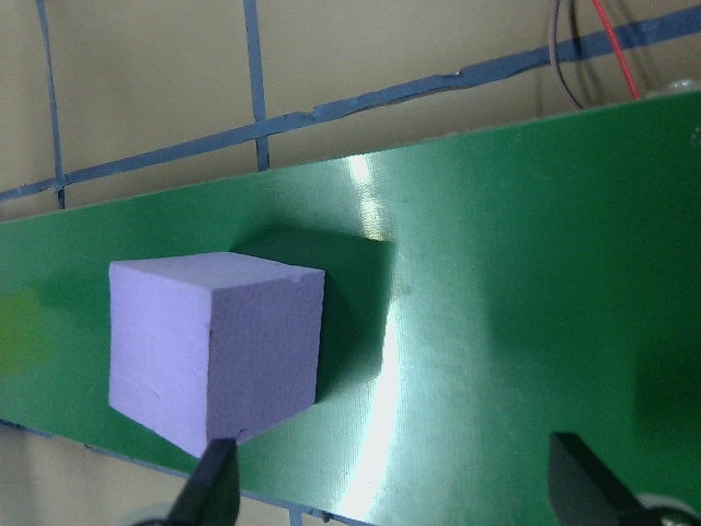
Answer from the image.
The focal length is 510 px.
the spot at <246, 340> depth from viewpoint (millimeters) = 179
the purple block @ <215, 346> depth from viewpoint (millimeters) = 168
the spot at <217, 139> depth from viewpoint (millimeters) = 335
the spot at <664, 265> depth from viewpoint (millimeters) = 146
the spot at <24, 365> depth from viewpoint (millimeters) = 356
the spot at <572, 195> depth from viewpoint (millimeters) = 158
